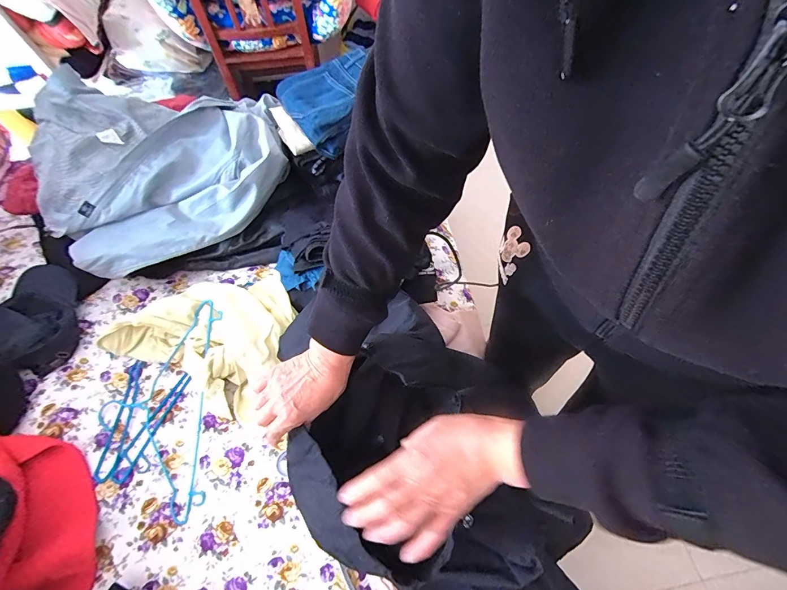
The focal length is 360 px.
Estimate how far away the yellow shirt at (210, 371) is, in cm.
77.2
